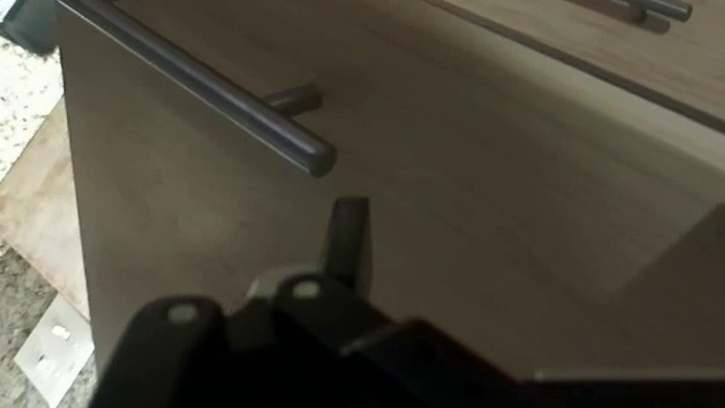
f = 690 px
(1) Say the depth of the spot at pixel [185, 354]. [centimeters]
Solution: 10.1 centimeters
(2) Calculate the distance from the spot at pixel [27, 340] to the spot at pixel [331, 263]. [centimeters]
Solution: 104.4 centimeters
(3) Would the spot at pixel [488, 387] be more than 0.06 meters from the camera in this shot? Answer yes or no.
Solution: yes
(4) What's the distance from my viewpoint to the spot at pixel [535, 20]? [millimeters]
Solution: 483 millimeters
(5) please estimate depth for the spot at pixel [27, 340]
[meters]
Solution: 1.047 meters
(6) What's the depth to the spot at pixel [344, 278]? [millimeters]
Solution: 126 millimeters
